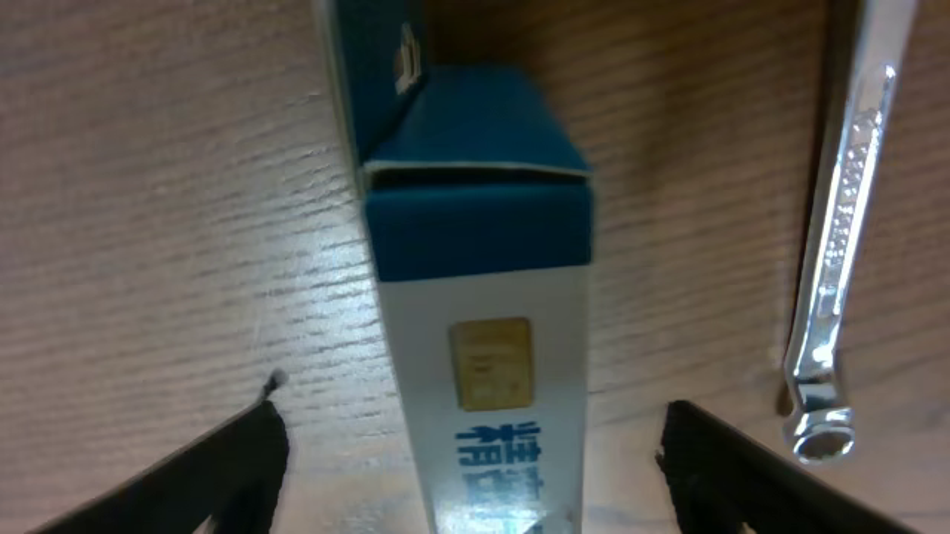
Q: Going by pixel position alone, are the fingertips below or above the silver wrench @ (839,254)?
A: below
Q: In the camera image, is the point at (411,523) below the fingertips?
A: yep
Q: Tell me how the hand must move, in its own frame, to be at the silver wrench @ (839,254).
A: 3.6 inches to the right / 0.9 inches up / 1.5 inches forward
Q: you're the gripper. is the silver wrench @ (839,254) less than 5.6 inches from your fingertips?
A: yep
